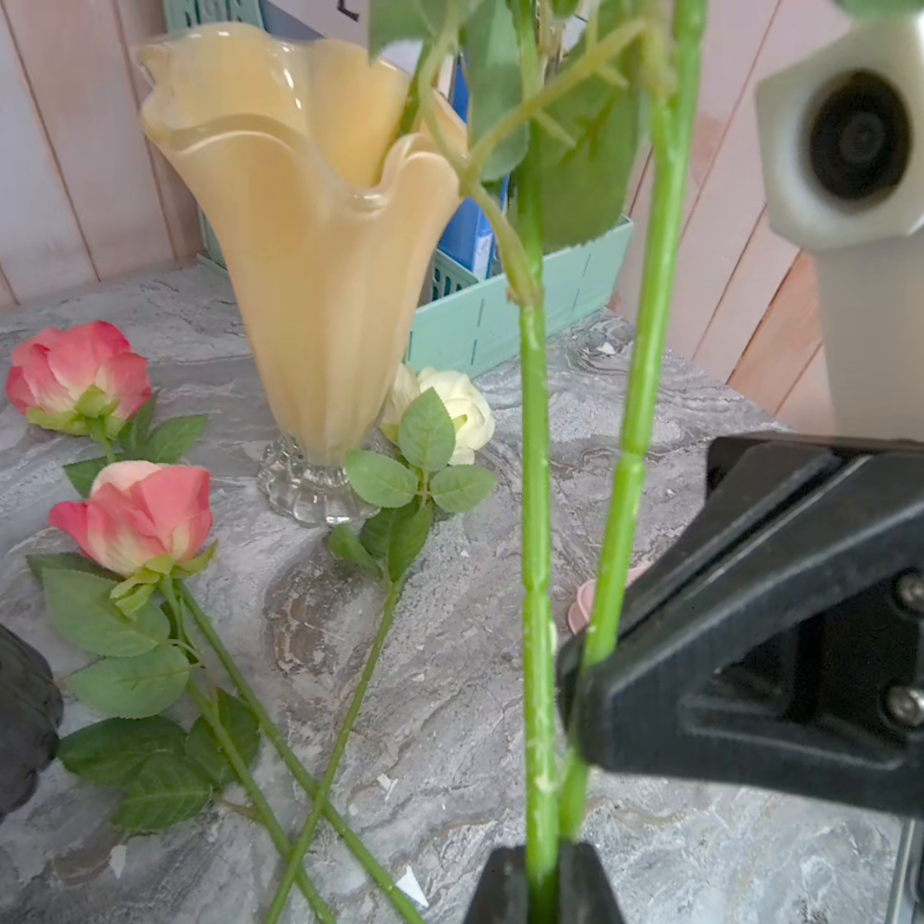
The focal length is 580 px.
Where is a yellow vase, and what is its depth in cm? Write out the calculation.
Pixel: (339, 294)
Endpoints: (233, 286), (450, 215)
Apparent span = √((450 − 233)² + (286 − 215)²) = 228 px
Actual span ≈ 10.4 cm
Depth = focal length × actual span / apparent span = 580 × 10.4 / 228 = 26.5 cm
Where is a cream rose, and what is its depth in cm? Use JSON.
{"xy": [461, 396], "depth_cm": 43.3}
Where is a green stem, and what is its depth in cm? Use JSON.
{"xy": [206, 707], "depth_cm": 29.7}
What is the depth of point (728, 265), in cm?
60.7
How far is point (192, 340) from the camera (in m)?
0.47
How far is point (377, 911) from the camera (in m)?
0.27
